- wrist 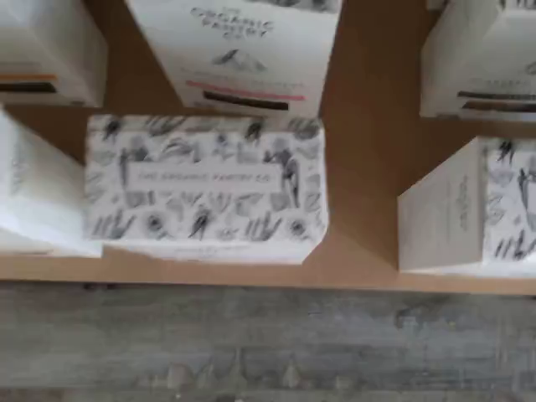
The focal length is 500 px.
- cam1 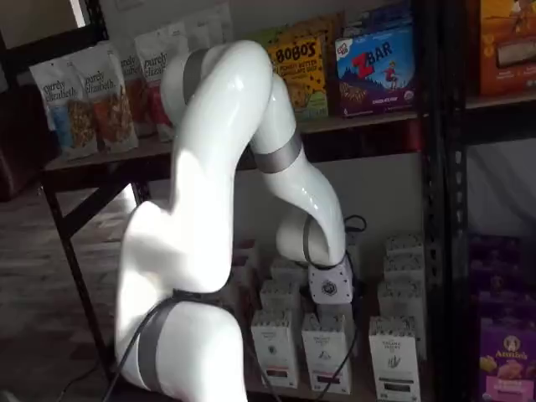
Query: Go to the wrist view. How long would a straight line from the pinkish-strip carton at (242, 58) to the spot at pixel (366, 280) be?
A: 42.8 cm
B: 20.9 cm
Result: B
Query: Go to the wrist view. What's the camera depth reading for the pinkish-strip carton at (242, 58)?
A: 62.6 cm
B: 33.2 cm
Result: B
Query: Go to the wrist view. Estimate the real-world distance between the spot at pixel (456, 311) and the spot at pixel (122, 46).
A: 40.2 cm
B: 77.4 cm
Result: A
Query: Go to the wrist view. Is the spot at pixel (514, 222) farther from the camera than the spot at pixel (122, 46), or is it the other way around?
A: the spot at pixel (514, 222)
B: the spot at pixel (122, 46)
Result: B
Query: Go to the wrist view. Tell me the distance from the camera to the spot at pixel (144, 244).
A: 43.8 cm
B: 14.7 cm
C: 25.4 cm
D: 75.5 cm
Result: C
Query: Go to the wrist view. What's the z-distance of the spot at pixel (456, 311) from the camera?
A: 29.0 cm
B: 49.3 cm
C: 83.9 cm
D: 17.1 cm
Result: B
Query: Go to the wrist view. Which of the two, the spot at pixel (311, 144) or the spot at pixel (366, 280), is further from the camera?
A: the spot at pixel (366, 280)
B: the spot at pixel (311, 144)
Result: A
